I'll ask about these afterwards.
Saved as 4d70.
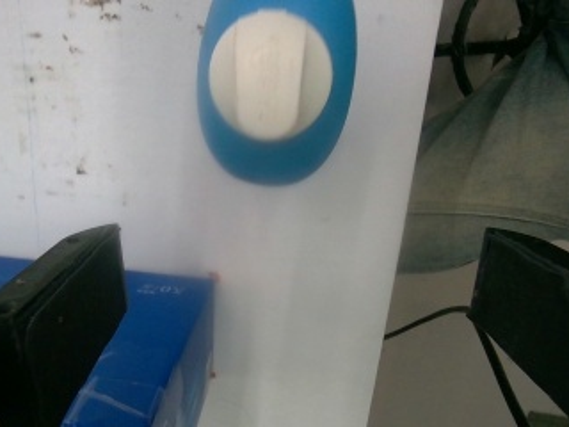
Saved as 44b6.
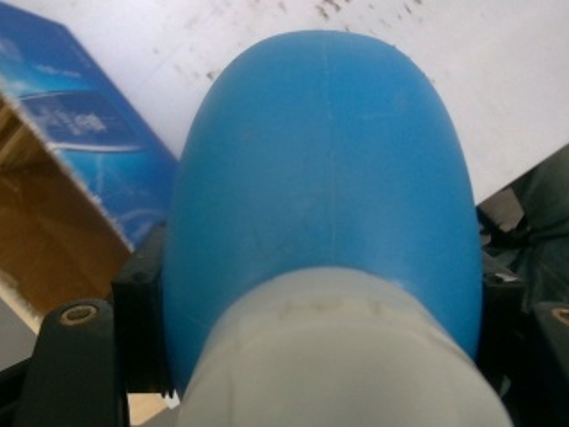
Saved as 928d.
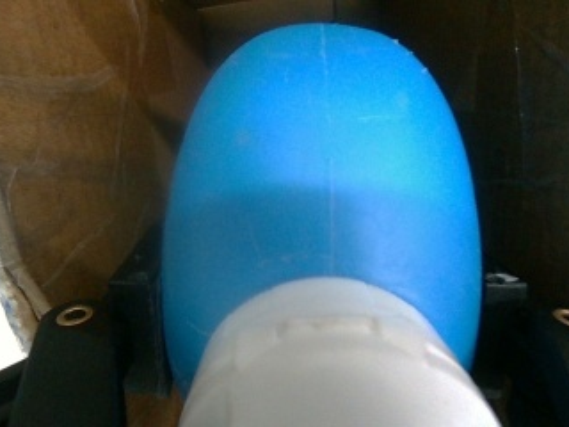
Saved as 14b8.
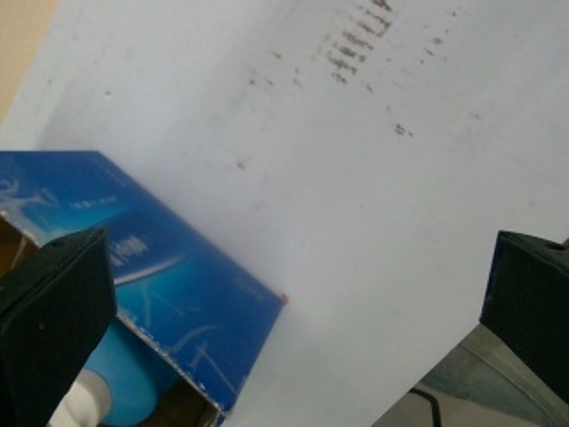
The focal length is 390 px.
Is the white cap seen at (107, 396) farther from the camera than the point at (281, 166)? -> No.
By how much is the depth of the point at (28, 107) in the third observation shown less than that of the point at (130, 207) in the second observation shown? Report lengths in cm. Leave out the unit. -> 18.9
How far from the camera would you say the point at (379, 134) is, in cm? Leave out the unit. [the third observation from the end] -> 7.5
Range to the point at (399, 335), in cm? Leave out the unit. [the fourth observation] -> 36.6
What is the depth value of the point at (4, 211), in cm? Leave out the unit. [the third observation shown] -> 6.0
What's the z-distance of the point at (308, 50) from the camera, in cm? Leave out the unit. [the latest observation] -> 34.0
